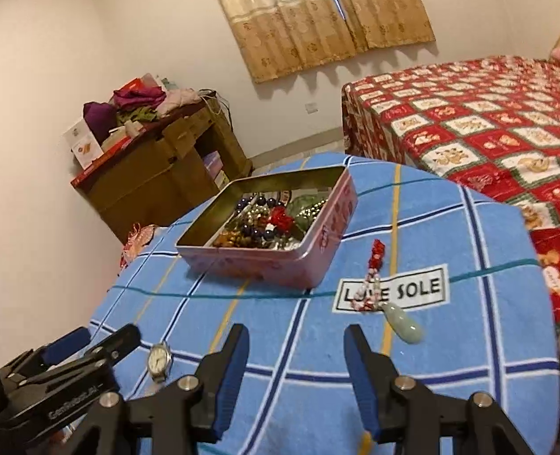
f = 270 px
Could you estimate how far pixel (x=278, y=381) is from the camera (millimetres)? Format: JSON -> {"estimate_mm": 184}
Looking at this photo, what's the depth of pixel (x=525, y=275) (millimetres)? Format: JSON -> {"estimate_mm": 136}
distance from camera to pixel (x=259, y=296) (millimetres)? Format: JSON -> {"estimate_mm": 271}
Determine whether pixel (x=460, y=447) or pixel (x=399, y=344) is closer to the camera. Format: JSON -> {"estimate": "pixel (x=460, y=447)"}
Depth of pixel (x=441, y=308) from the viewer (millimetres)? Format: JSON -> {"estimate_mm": 168}
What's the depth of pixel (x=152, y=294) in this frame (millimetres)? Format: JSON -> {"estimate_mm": 359}
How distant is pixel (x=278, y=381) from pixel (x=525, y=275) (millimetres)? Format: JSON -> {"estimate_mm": 207}
